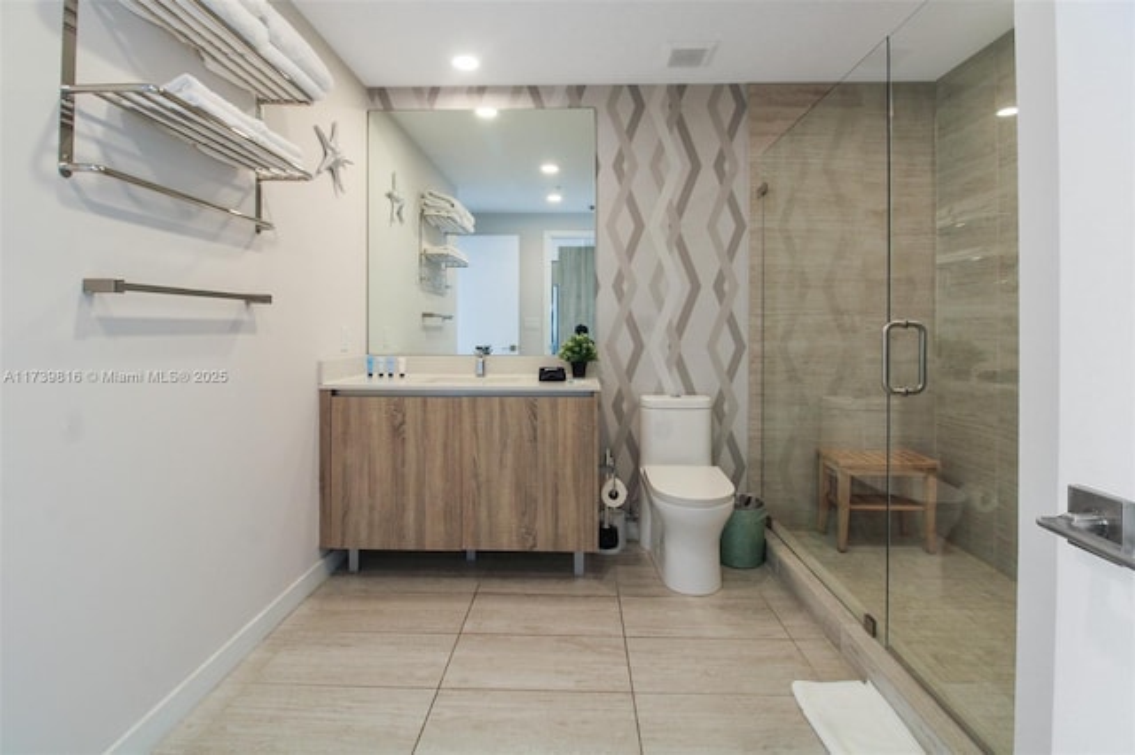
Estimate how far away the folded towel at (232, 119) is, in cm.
140.6
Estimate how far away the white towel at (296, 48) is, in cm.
166.3
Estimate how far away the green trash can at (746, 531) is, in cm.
262.7
